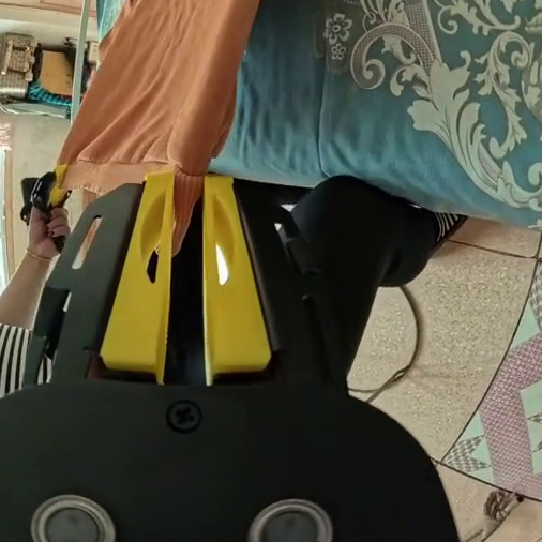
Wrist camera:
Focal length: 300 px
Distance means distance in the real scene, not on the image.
Let me check the distance from pixel (403, 119) to pixel (96, 304). Tell me briefly.
Answer: About 0.331m apart.
Depth to pixel (96, 304), please. Answer in a sentence.
Answer: Its depth is about 0.066m.
How far is pixel (31, 108) from me, looking through this camera? Answer in a sentence.
Answer: The camera is 2.056m from pixel (31, 108).
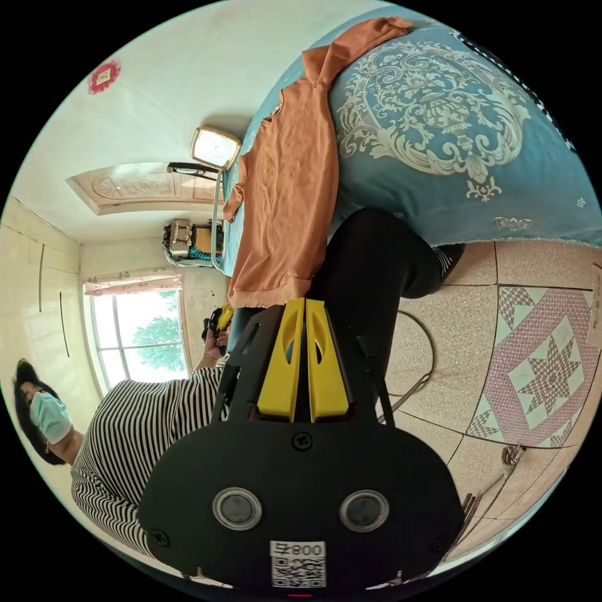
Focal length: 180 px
Let me check the distance from pixel (371, 195) to pixel (164, 257). Tell me briefly.
Answer: About 4.106m apart.
Depth to pixel (207, 185), please. Answer in a sentence.
Answer: Its depth is about 1.749m.
How far is pixel (234, 207) from me, looking through this camera? Answer in a sentence.
Answer: The camera is 1.002m from pixel (234, 207).
